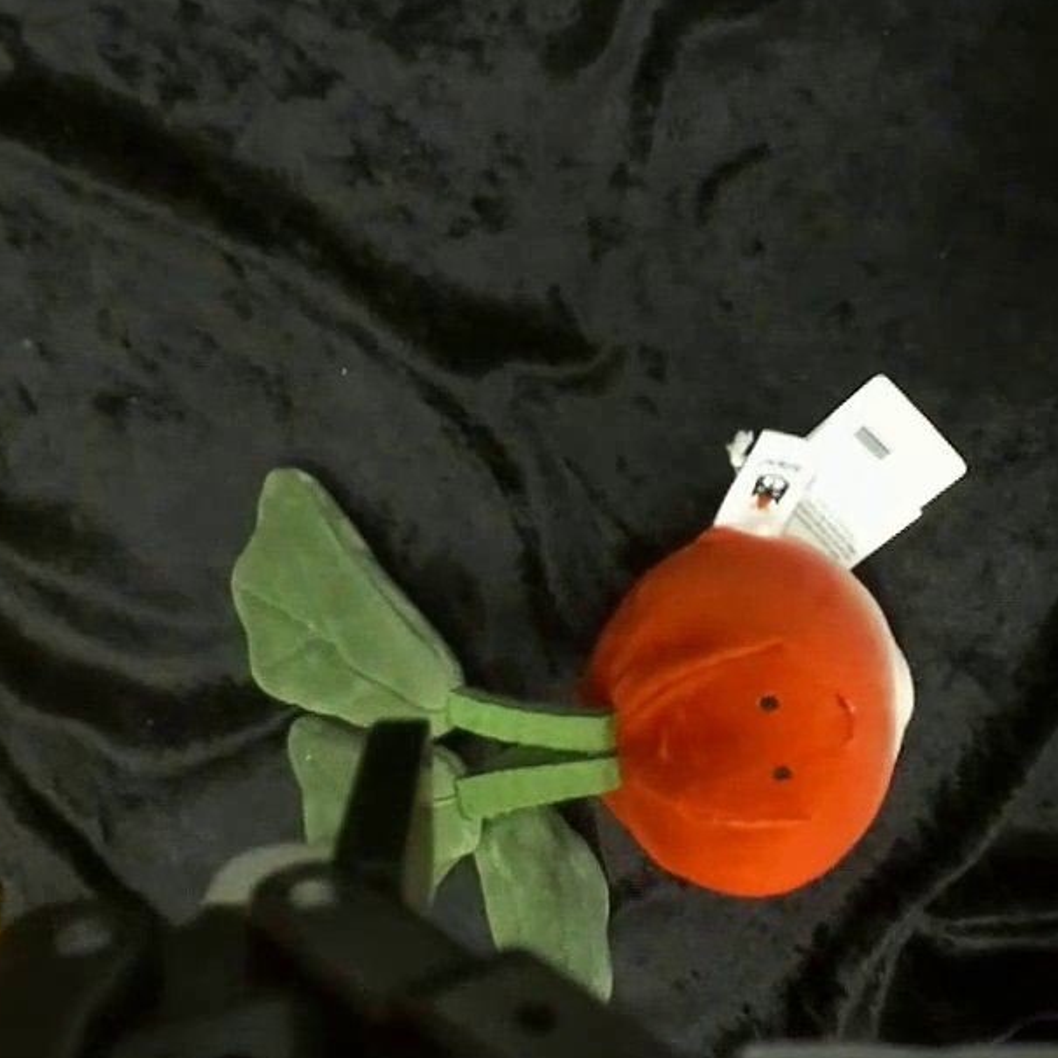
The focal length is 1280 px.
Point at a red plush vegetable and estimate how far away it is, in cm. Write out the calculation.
Location: (752, 728)
Endpoints: (690, 884), (798, 540)
Span in the image = √((798 − 690)² + (884 − 540)²) = 361 px
Real span ≈ 8.2 cm
Depth = focal length × real span / span in the image = 1280 × 8.2 / 361 = 29.1 cm
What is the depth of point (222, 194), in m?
0.30
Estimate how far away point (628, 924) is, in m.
0.37
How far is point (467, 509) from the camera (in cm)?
32.8
